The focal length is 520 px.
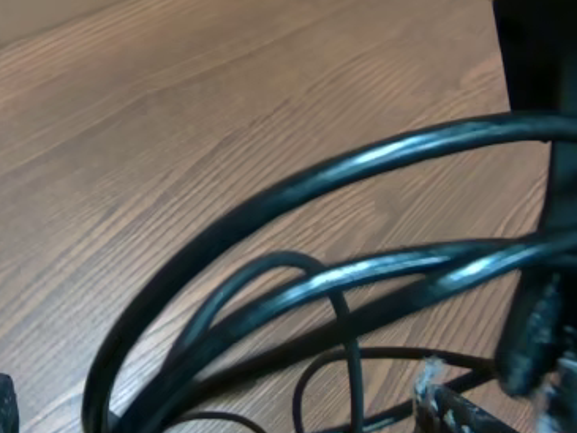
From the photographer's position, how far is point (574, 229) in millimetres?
96

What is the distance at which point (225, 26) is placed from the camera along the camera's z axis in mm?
695

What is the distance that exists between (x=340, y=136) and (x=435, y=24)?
1.096 ft

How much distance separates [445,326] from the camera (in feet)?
1.74

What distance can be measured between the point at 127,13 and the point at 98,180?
0.905ft

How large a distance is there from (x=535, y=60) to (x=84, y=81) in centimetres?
53.8

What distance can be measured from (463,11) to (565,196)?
88.8cm

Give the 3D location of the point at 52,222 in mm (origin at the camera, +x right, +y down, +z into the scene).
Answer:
(-223, 5, 463)

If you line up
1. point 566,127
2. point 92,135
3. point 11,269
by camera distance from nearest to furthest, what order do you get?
point 566,127, point 11,269, point 92,135

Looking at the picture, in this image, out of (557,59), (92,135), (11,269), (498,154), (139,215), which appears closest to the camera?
(557,59)

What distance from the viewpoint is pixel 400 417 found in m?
0.46

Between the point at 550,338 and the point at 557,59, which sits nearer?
the point at 550,338

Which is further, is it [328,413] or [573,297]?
[328,413]

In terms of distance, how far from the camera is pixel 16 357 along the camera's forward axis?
38.9 cm

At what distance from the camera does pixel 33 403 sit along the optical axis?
14.76 inches

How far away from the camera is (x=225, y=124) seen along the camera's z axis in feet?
1.96

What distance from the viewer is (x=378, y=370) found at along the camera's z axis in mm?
482

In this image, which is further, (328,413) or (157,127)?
(157,127)

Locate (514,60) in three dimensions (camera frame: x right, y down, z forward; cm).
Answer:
(5.7, -4.0, 14.0)

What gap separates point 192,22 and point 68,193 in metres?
0.32

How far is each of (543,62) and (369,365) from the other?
1.277 ft

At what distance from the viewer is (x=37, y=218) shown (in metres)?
0.46

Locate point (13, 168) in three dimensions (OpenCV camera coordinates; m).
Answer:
(-0.274, -0.048, 0.481)
